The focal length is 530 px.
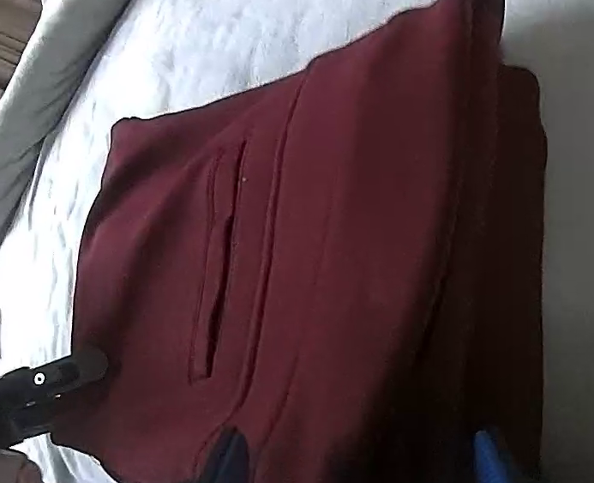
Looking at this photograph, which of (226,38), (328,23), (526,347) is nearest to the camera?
(526,347)

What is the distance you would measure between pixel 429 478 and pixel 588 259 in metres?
0.09

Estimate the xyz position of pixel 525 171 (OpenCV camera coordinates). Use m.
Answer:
(0.083, -0.028, 0.182)

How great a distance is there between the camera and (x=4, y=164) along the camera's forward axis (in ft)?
2.65

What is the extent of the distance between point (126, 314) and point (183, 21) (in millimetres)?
431

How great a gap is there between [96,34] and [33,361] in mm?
546

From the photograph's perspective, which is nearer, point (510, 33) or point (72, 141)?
point (510, 33)

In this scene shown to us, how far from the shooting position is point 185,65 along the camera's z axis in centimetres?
50.6

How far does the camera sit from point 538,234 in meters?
0.17

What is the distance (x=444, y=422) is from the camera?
0.14 m

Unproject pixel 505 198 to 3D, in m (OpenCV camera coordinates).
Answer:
(0.073, -0.017, 0.177)

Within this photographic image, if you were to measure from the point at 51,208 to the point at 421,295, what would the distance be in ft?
2.20

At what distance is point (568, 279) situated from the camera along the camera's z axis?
16.5 centimetres

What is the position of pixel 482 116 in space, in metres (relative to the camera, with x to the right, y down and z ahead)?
(0.057, -0.041, 0.156)

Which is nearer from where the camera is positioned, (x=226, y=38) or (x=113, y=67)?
(x=226, y=38)

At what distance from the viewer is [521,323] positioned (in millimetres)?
161

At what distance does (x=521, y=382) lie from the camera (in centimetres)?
15.3

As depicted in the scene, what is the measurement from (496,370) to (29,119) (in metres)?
0.87

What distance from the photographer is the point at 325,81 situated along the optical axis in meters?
0.19

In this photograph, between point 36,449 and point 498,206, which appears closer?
point 498,206

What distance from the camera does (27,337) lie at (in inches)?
23.00

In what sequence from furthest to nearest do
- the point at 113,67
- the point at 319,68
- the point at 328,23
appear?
the point at 113,67 → the point at 328,23 → the point at 319,68

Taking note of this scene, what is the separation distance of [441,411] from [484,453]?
0.105 ft
